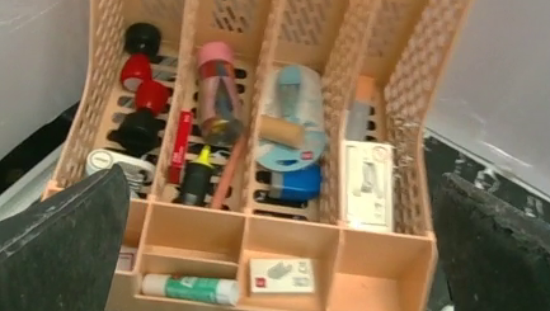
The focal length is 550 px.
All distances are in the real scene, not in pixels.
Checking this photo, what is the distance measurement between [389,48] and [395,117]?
0.273ft

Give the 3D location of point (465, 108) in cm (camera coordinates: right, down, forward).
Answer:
(22.9, -5.7, 65.4)

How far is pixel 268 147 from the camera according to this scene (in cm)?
57.2

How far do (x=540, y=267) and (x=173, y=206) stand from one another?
0.38 metres

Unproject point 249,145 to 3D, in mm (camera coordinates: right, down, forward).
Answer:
(-25, -11, 544)

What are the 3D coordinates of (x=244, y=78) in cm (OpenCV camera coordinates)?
(-3.5, -9.1, 63.6)

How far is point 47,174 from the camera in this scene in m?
0.58

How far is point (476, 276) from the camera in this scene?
4.52 inches

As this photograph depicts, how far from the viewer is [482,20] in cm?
57.3

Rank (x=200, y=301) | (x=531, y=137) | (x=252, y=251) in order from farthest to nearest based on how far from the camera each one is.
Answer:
(x=531, y=137), (x=252, y=251), (x=200, y=301)

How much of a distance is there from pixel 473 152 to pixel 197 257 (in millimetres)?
370

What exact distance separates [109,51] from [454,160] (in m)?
0.41

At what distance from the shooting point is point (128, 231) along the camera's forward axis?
1.482 ft

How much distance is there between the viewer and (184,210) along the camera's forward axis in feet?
1.47

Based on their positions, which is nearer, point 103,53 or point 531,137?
point 103,53

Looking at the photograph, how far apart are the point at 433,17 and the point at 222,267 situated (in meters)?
0.31

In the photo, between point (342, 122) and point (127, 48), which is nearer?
point (342, 122)

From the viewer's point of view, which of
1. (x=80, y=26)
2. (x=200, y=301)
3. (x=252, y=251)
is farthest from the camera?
(x=80, y=26)

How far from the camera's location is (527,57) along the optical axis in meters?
0.57

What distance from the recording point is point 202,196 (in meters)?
0.53

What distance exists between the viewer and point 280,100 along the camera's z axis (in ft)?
2.00

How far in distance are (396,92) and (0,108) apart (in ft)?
1.36

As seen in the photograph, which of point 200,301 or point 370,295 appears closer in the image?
point 200,301
